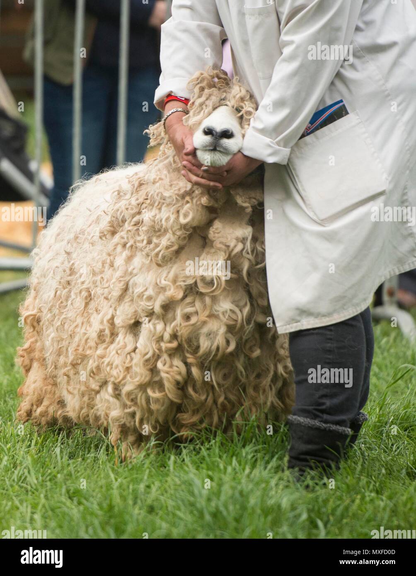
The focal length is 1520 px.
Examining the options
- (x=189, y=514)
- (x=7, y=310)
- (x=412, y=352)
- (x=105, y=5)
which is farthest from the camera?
(x=7, y=310)

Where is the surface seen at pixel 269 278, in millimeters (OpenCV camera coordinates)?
(176, -28, 4324)

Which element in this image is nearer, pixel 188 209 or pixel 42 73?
pixel 188 209

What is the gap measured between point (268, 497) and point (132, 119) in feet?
18.8

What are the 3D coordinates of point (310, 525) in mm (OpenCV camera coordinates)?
(258, 597, 3822)

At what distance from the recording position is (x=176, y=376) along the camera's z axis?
14.9 feet

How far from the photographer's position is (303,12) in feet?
13.2

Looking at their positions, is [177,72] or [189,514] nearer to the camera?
[189,514]

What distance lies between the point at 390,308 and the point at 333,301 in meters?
5.33

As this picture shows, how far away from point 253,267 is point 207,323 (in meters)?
0.22

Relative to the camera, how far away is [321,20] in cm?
402

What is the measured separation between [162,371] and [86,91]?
16.4ft

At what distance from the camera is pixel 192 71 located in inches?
181

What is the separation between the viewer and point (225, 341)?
14.7 ft

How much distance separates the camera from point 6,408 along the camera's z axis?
623cm

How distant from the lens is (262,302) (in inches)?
180

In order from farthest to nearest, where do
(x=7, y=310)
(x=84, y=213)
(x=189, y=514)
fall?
1. (x=7, y=310)
2. (x=84, y=213)
3. (x=189, y=514)

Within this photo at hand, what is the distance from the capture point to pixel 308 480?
4113mm

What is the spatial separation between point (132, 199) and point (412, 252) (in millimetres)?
926

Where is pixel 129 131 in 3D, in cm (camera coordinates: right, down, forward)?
(-50, -98, 955)

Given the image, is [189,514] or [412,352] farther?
[412,352]
